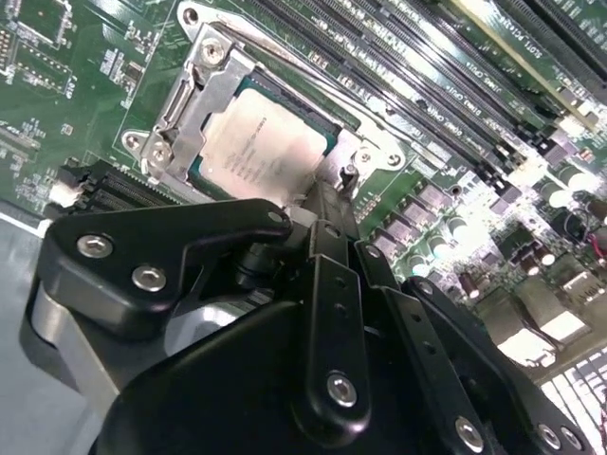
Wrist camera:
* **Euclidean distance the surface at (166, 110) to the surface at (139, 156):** 3 centimeters.
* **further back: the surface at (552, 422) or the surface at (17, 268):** The surface at (17, 268).
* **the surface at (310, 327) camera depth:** 7 centimeters.
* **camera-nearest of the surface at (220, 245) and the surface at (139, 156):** The surface at (220, 245).
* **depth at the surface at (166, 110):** 15 centimeters.
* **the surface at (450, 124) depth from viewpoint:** 15 centimeters.
